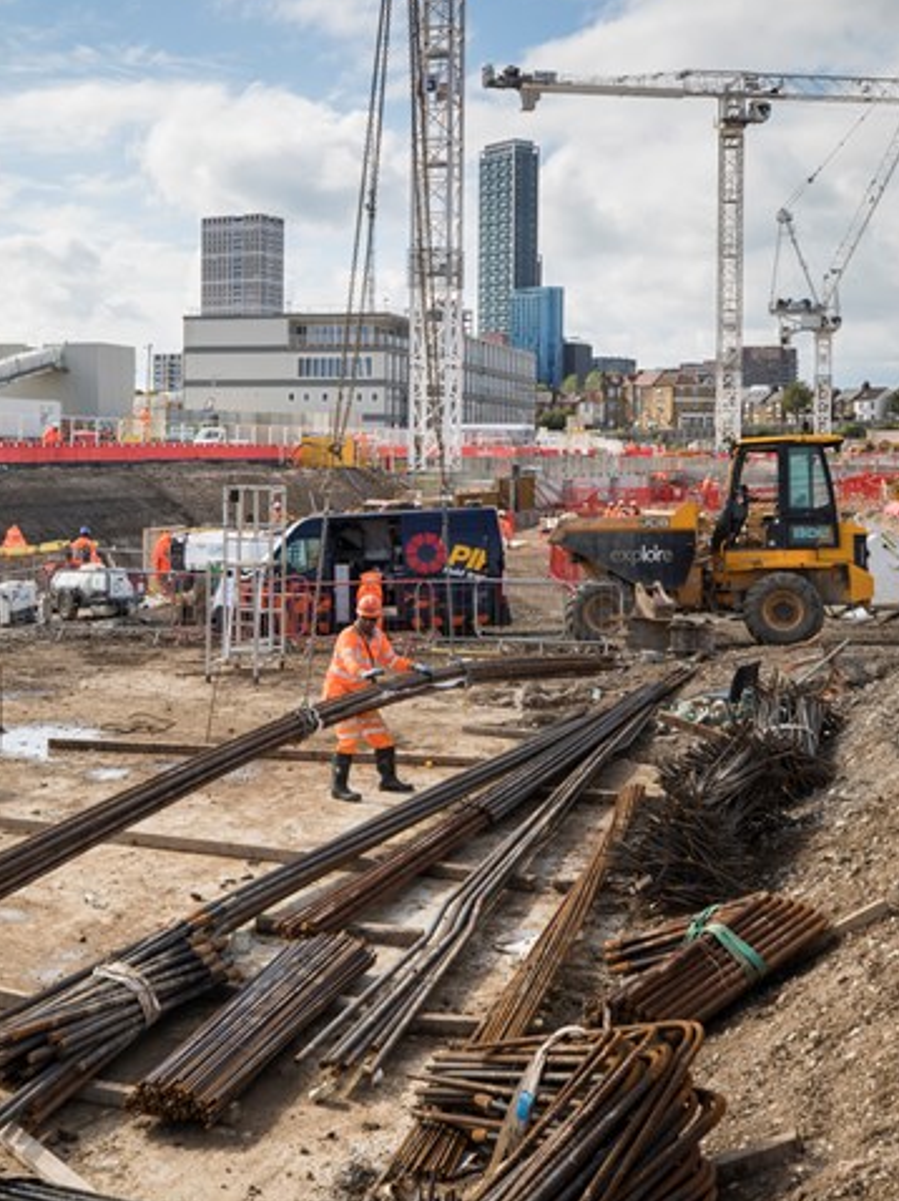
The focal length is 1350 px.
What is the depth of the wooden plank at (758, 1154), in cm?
456.6
